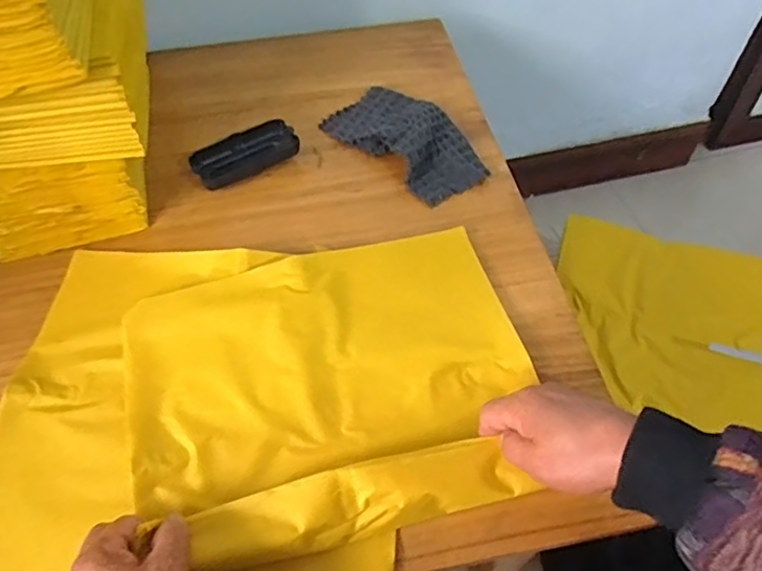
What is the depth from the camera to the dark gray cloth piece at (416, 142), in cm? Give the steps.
Edges: (357, 101), (476, 185)
Actual size across the view ~ 15.9 cm
Apparent size = sqrt((476 - 357)**2 + (185 - 101)**2) = 146 px
Focal length ~ 590 px
Depth = focal length * actual size / apparent size = 590 * 15.9 / 146 = 64.3 cm
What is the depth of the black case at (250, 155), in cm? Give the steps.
Edges: (197, 176), (294, 131)
Actual size across the view ~ 11.5 cm
Apparent size = sqrt((294 - 197)**2 + (176 - 131)**2) = 107 px
Depth = focal length * actual size / apparent size = 590 * 11.5 / 107 = 63.4 cm
